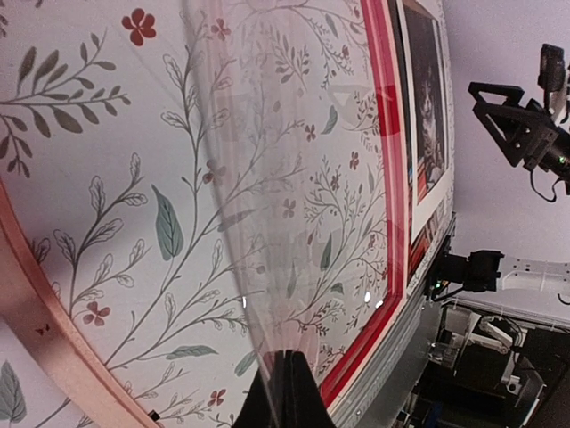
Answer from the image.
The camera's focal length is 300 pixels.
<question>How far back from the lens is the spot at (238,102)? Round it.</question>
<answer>Looks like 6 inches.</answer>
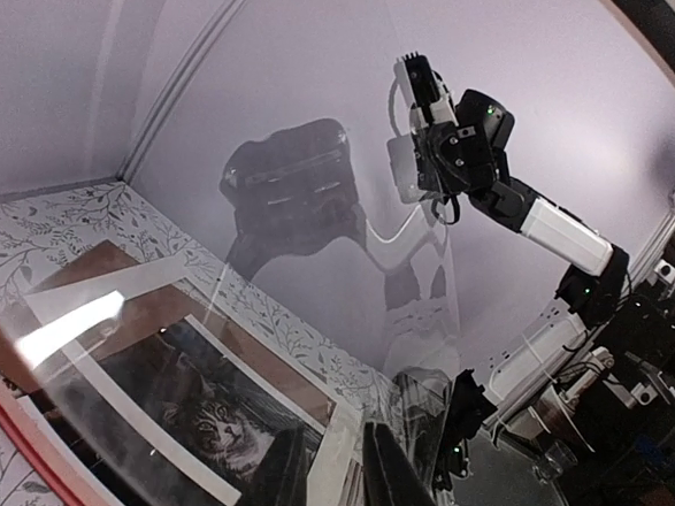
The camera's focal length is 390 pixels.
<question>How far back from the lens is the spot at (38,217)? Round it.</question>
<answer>Looks like 17 inches.</answer>
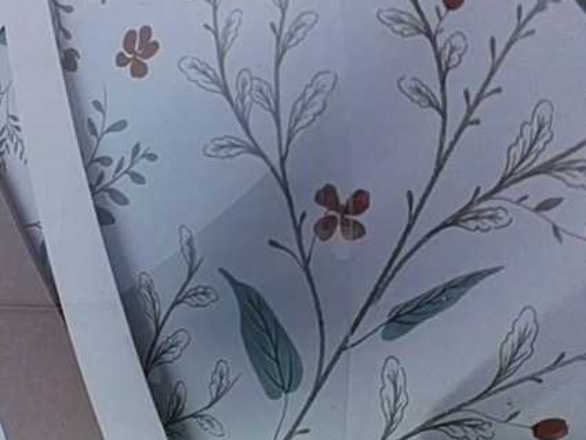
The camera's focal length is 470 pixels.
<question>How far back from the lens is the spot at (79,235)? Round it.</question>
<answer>Looks like 5 inches.</answer>
